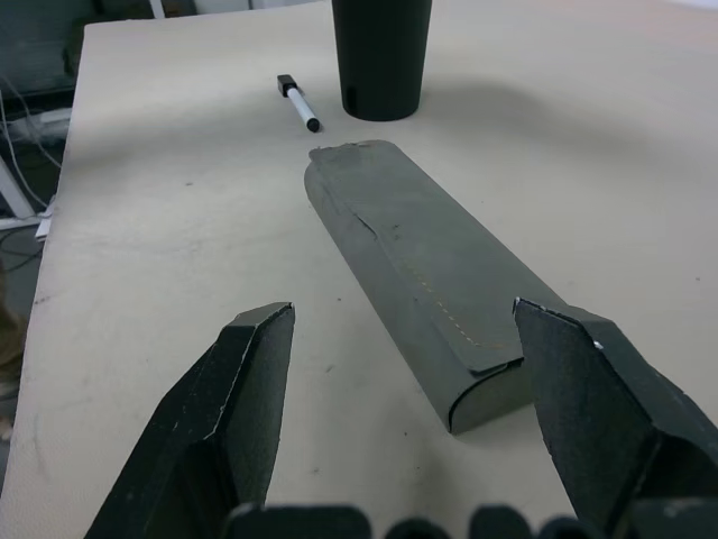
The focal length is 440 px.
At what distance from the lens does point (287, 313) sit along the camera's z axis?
0.105m

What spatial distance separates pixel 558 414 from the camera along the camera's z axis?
0.080m

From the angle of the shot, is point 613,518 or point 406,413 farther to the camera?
point 406,413

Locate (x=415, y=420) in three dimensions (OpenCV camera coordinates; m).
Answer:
(0.017, 0.040, 0.118)

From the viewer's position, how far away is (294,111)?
287 millimetres

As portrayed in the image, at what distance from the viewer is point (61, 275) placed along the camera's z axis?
174 millimetres

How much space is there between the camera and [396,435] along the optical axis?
4.55 inches

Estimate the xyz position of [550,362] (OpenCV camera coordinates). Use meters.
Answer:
(0.038, 0.018, 0.084)

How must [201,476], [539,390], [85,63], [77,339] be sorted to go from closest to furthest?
[201,476]
[539,390]
[77,339]
[85,63]

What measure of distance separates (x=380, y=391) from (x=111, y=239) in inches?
5.48

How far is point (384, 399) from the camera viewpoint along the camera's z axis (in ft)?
0.414

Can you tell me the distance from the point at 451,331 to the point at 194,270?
4.39 inches

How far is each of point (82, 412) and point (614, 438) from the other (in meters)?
0.134

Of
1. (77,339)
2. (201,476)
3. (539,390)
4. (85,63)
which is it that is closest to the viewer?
(201,476)

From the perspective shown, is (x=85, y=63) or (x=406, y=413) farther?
(x=85, y=63)

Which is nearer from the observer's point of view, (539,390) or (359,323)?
(539,390)

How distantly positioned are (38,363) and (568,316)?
0.155 meters

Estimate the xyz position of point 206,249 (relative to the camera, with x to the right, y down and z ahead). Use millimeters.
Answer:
(-61, -8, 184)

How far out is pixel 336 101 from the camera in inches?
11.75

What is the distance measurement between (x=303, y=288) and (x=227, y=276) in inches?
1.21

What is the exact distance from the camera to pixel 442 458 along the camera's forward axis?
0.106m

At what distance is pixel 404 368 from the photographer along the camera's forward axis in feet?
0.444
